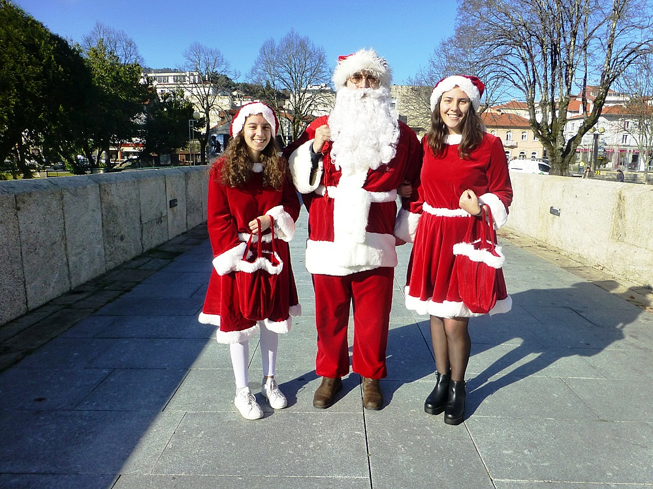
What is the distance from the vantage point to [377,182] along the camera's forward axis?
2477 mm

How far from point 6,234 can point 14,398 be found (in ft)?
5.14

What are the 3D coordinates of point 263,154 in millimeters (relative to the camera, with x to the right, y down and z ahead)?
(-344, -494, 2484)

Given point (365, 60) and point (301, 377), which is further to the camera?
point (301, 377)

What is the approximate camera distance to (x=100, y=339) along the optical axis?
3.54 m

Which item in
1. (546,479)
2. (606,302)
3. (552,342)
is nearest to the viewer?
(546,479)

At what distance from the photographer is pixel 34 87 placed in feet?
63.9

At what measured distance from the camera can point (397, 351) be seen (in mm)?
3453

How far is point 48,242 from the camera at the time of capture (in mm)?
4219

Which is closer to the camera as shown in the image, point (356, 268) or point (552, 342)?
point (356, 268)

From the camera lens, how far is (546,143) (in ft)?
46.2

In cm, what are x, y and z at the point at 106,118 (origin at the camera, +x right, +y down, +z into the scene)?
(-1329, -762, 2742)

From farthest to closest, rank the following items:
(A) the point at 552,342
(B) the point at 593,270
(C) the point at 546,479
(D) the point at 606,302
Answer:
(B) the point at 593,270 → (D) the point at 606,302 → (A) the point at 552,342 → (C) the point at 546,479

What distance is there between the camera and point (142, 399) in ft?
8.80

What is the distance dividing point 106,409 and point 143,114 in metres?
36.5

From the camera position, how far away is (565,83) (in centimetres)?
1324

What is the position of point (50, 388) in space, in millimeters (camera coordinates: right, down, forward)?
(-1693, 888, 2791)

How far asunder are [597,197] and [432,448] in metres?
4.99

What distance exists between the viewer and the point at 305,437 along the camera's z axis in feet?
7.71

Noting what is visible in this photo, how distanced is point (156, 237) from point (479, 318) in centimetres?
488

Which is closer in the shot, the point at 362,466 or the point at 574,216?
the point at 362,466

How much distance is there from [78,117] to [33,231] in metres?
21.3

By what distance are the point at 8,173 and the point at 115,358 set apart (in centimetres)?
1673
